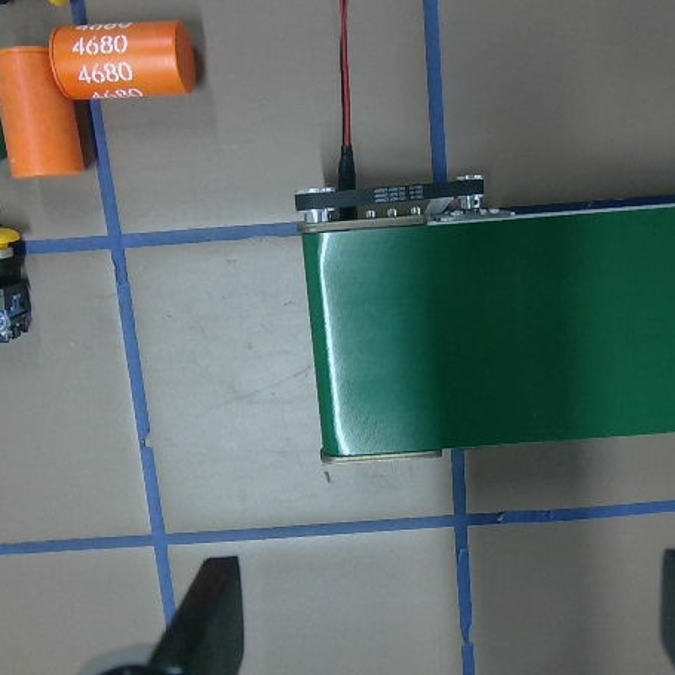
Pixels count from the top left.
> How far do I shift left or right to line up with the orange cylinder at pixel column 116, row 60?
Maybe 193 millimetres to the left.
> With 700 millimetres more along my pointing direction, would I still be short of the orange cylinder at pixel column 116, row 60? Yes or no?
no
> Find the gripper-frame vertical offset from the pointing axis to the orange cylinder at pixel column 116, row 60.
193 millimetres up in the wrist view.
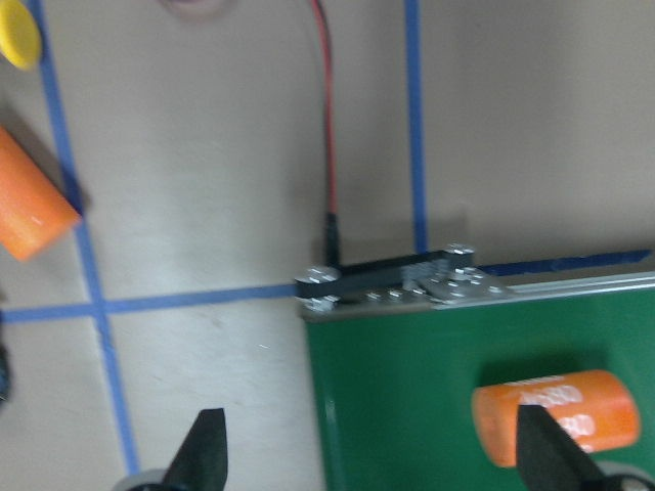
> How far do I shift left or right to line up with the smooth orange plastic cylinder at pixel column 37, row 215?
Maybe 202 millimetres to the left.
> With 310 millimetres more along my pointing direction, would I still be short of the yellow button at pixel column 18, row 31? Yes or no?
no
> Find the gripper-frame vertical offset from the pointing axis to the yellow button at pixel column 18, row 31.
174 millimetres up in the wrist view.
